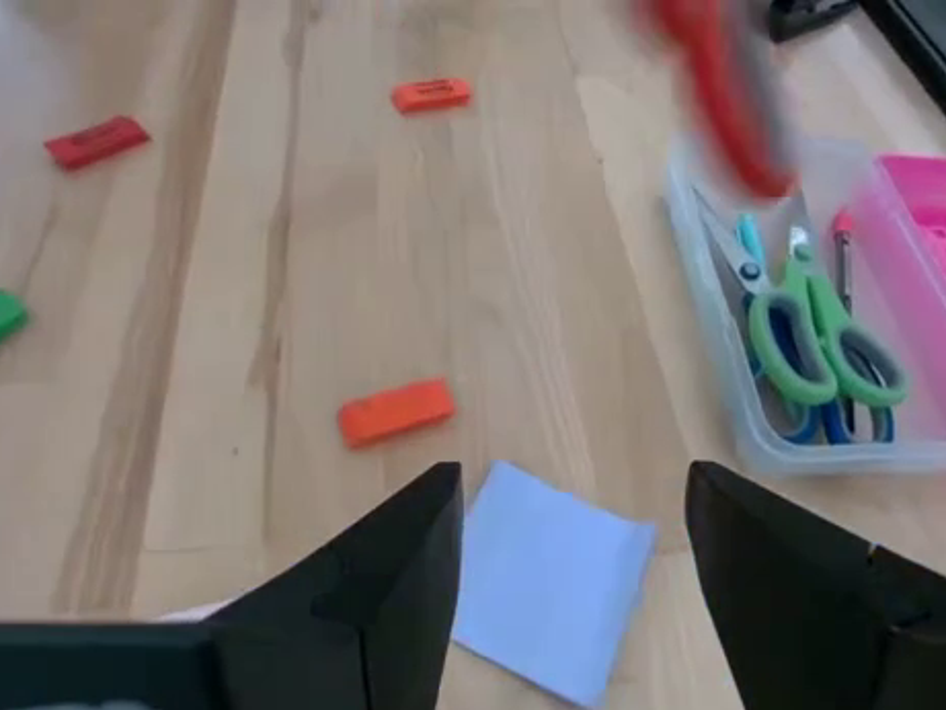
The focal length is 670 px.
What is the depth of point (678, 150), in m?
0.391
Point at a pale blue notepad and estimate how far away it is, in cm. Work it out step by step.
Location: (555, 555)
Opposite edges: (508, 668), (579, 500)
Apparent span = sqrt((579 - 508)**2 + (668 - 500)**2) = 182 px
True span ~ 7.4 cm
Depth = focal length * true span / apparent span = 670 * 7.4 / 182 = 27.2 cm
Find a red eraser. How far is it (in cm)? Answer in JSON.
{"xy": [99, 142], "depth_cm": 36.2}
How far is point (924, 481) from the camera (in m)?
0.322
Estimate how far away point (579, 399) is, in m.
0.321
